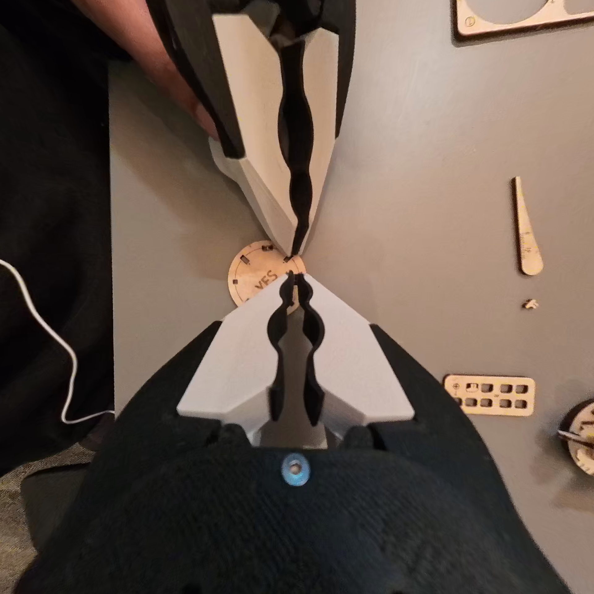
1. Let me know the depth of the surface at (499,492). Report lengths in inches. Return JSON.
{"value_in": 2.0}
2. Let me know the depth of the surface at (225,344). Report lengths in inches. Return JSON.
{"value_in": 3.3}
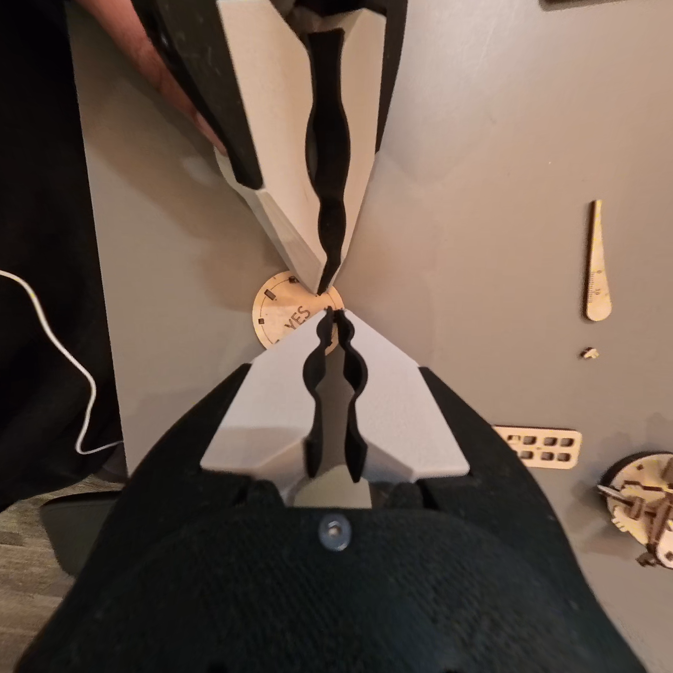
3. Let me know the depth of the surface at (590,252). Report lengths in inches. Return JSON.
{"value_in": 5.6}
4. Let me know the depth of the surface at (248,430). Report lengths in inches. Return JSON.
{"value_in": 2.9}
